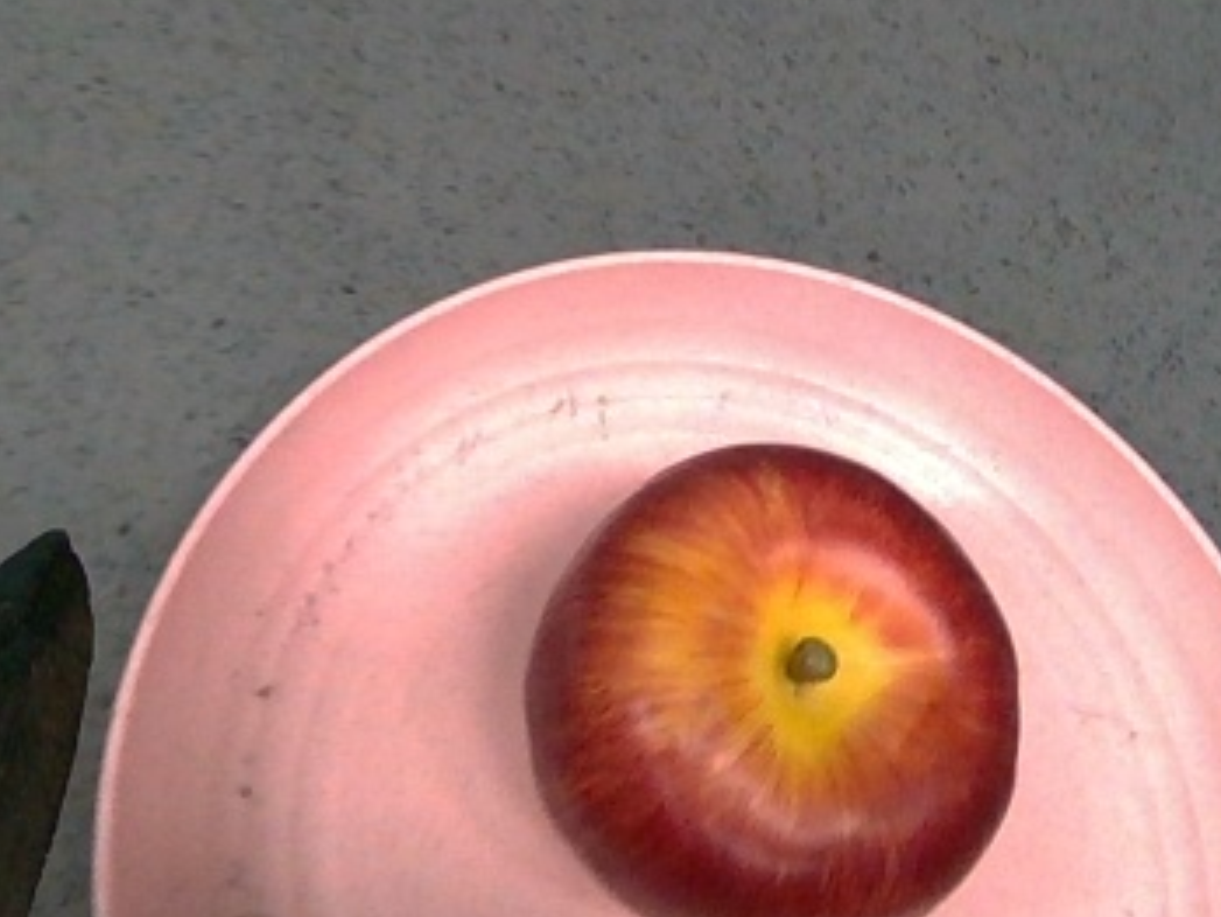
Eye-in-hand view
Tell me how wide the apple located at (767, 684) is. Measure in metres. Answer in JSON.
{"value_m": 0.075}
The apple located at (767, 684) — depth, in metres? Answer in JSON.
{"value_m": 0.208}
